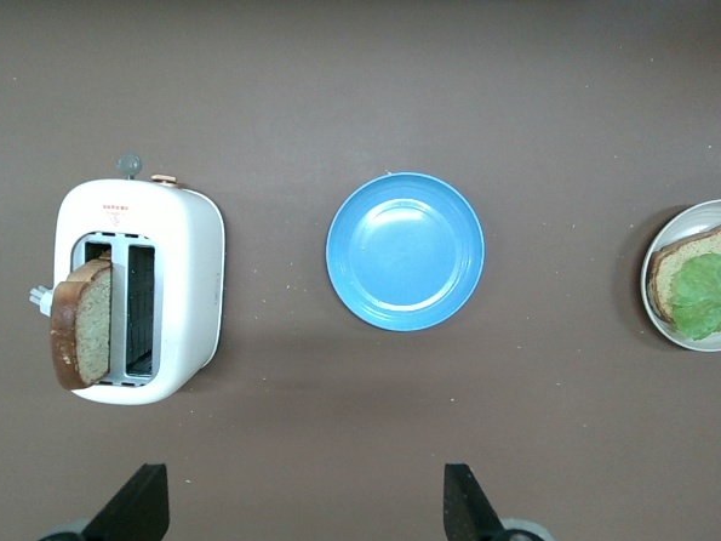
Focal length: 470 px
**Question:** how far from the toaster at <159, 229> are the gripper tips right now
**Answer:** The gap is 34.4 cm.

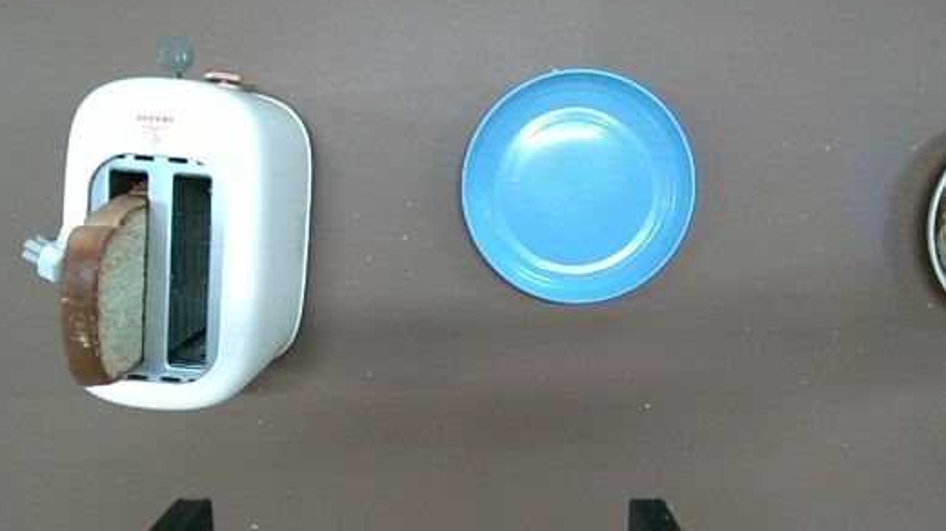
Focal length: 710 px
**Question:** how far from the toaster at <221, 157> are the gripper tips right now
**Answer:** The gap is 34.7 cm.

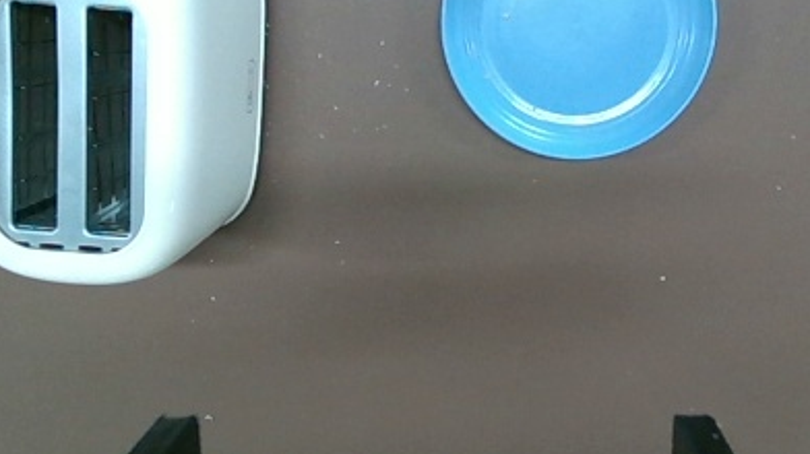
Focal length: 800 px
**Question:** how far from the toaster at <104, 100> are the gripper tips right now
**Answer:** The gap is 38.7 cm.

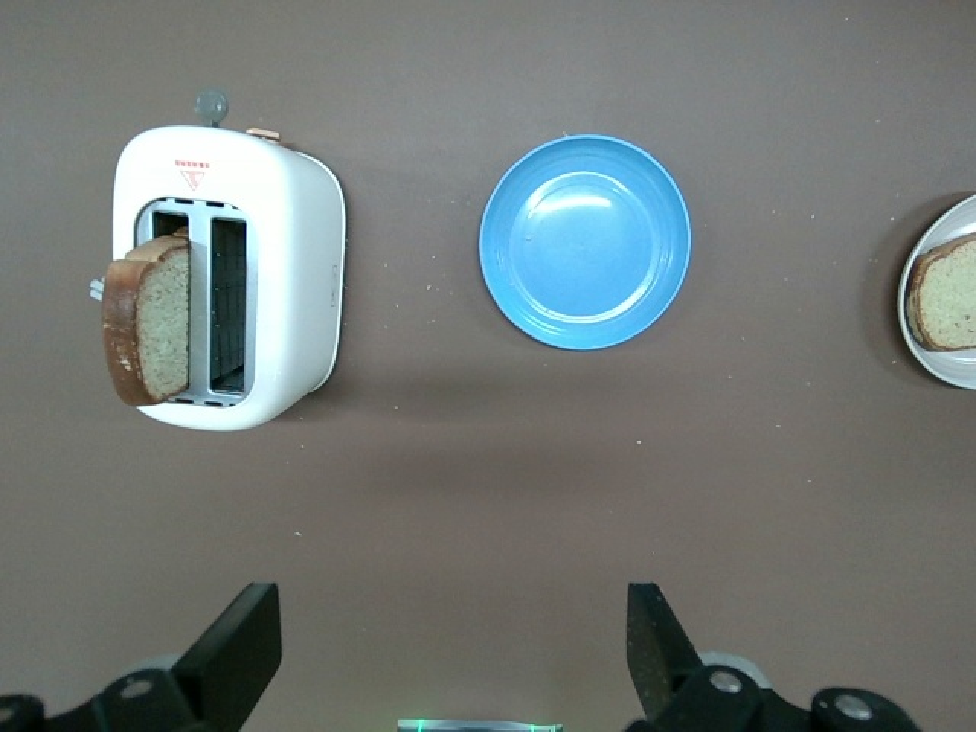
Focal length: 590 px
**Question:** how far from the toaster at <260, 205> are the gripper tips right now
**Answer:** The gap is 34.5 cm.

